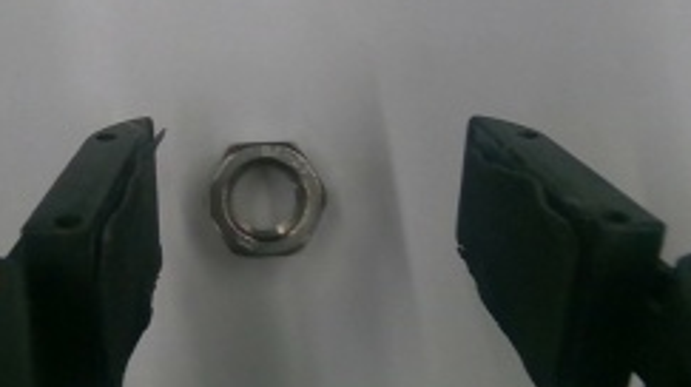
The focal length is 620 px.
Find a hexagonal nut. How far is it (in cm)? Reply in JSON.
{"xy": [254, 243], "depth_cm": 11.1}
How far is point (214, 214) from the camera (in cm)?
11.2
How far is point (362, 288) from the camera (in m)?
0.124
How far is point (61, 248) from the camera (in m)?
0.065
